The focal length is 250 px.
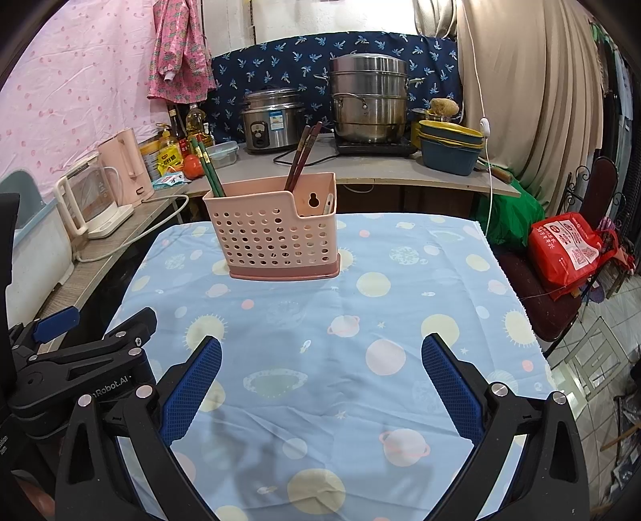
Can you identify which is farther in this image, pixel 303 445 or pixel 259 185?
pixel 259 185

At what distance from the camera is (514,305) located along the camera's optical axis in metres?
0.301

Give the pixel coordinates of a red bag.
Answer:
[569,249]

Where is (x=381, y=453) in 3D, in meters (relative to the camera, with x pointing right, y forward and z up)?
(0.057, 0.186, -0.178)

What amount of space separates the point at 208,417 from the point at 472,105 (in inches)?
50.14

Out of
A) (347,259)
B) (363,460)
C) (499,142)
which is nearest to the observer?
(363,460)

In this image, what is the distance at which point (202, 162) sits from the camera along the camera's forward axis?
0.324m

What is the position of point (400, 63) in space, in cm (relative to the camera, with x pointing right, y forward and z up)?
(25.3, 57.0, 67.2)

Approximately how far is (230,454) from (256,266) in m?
0.272

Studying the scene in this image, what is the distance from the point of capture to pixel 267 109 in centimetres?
75.9

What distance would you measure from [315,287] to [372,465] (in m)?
0.254

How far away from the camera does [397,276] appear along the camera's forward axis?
1.217 feet

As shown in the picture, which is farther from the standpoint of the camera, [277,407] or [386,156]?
[386,156]

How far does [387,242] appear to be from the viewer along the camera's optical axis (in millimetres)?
442

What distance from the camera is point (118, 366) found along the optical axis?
0.077m

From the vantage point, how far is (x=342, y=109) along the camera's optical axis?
70.7 centimetres

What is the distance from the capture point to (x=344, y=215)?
0.523m

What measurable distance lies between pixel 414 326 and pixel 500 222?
727mm
